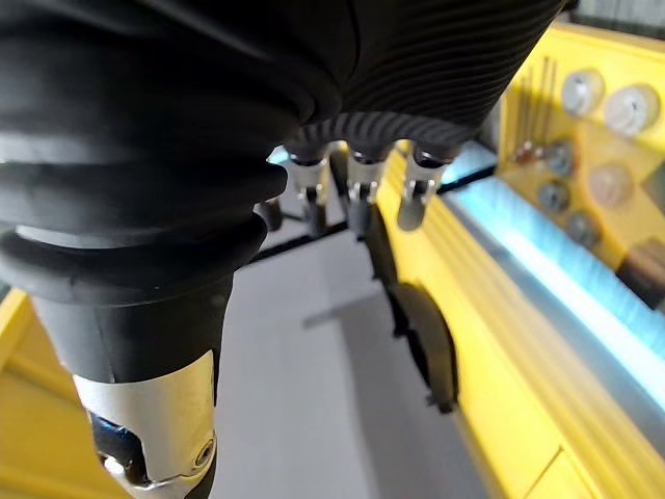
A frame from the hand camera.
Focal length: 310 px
(1) Which object, the spot at (190, 319) or the spot at (17, 98), has more distance to the camera?
Solution: The spot at (190, 319).
(2) Find the real distance, not the image one, between the spot at (594, 206) and the spot at (289, 52).
Solution: Looks like 0.835 meters.
(3) Give me the depth of the spot at (456, 143).
Solution: Maybe 0.118 meters.
(4) Range to the spot at (289, 52)?
Solution: Estimated at 0.054 meters.
(5) Estimate depth: the spot at (585, 218).
Solution: 0.690 meters, roughly.
(6) What's the z-distance of the spot at (594, 206) from the camera?
Solution: Close to 0.655 meters.
